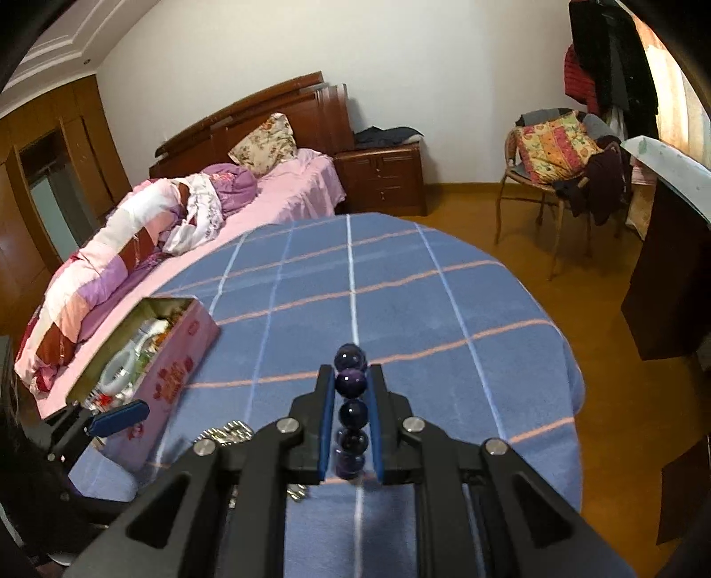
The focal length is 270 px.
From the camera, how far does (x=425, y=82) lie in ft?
4.281

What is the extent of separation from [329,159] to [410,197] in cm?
54.4

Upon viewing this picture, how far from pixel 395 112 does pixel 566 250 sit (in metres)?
1.390

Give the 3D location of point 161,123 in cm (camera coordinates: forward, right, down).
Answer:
(170.3, -175.8, -171.6)

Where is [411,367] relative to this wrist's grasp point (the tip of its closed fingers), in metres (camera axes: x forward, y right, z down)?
(0.067, 0.048, 0.011)

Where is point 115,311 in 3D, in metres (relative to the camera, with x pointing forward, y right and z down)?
(0.730, -0.840, 0.025)

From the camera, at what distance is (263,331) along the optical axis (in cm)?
26.7

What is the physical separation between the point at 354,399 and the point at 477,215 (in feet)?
5.615

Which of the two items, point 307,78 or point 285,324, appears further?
point 307,78

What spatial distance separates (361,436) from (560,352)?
165 millimetres

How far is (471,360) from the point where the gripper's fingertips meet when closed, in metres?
0.106

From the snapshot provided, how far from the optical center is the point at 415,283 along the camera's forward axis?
26.0 cm

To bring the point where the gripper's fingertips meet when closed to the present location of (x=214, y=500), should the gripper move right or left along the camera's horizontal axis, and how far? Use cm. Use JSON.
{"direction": "left", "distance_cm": 3.5}

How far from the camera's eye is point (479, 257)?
0.262 m

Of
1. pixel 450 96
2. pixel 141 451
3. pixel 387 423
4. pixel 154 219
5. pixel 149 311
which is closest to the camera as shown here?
pixel 387 423

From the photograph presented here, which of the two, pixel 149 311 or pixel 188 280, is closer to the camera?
pixel 149 311

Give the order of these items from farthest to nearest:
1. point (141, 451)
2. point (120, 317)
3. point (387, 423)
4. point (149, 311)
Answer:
1. point (120, 317)
2. point (149, 311)
3. point (141, 451)
4. point (387, 423)

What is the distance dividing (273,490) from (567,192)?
1204 mm

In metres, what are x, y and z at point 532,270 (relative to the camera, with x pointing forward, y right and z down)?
(1.054, 0.872, -0.158)

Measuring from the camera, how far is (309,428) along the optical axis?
0.256 feet

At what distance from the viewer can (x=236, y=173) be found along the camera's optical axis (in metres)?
1.139

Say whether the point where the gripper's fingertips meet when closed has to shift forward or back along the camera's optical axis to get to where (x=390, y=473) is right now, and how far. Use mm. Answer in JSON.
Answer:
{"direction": "back", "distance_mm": 65}

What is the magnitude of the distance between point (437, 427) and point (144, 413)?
21.4 centimetres

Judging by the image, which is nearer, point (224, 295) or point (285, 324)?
point (285, 324)

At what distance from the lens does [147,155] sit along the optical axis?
195.2cm

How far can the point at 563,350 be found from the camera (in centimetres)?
16.0

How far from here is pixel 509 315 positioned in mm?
199
